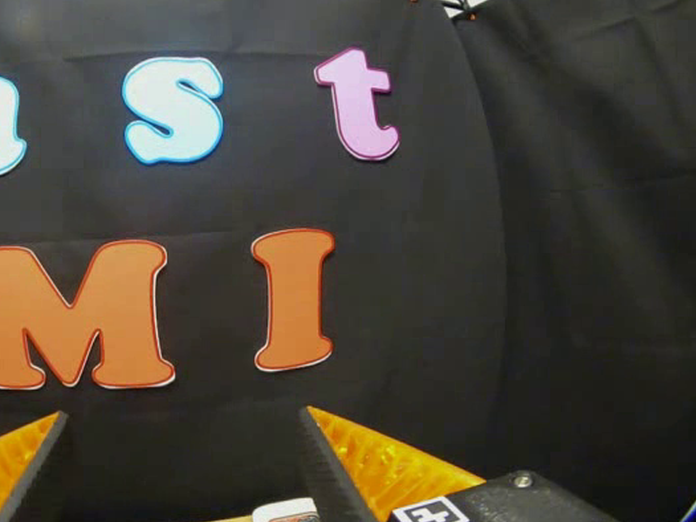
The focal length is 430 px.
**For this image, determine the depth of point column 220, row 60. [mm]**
724 mm

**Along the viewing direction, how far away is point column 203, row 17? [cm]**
71.9 cm

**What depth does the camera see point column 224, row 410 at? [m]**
0.719 m

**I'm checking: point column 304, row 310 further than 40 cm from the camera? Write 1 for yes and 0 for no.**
1

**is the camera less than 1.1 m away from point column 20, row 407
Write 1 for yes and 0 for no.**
1

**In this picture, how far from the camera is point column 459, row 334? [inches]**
37.3 in

